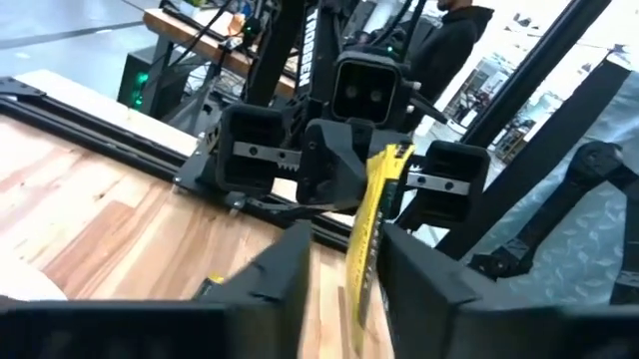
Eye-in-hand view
- What's the distance to the point at column 261, row 176 from the camera position, in cm? No need to be exact.
= 25
- What's the distance to the point at column 321, row 307 from the camera position, in cm? No need to be exact.
= 51
- What's the distance to the point at column 612, row 88 from the camera position, in cm? No need to be exact.
= 202
- What's the distance to the point at column 272, row 263 from the camera position, in cm? No need to be exact.
= 7
- What's the distance to the point at column 16, row 139 from the camera position, in cm? No need to be exact.
= 48
- What's the distance to the point at column 233, row 203 from the camera position, in cm? No need to be exact.
= 58
